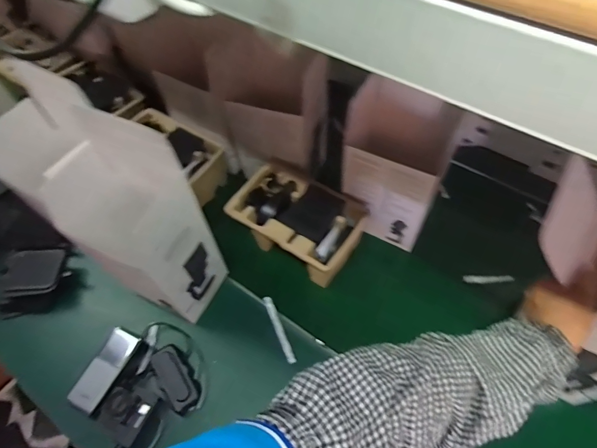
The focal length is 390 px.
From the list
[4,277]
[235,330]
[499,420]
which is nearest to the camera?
[499,420]

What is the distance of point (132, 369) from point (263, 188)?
39.4 centimetres

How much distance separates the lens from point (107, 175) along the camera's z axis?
0.555 metres

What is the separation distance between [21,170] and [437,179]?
753mm

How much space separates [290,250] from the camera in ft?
2.196

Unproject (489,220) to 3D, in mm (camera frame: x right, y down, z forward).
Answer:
(400, -7, 812)

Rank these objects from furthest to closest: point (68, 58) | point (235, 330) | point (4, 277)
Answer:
1. point (68, 58)
2. point (4, 277)
3. point (235, 330)

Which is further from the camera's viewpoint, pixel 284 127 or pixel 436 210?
pixel 436 210

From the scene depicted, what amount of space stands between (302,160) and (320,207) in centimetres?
10.8

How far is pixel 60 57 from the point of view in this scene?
111.1 cm

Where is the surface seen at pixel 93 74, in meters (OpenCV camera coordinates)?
(-0.553, -0.404, 1.043)

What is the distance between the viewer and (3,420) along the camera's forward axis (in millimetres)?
1132

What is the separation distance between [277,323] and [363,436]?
0.436 m

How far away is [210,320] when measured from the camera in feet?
2.326

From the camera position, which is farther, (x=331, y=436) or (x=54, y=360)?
(x=54, y=360)

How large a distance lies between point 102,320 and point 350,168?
61.2 cm

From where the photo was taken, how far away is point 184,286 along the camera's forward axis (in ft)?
2.032

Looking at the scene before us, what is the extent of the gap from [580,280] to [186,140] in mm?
726

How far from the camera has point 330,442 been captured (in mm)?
251

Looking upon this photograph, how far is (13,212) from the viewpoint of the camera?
903mm

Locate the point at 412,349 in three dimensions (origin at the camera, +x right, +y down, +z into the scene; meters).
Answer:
(0.102, 0.113, 0.348)

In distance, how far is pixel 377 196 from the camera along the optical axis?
2.197ft
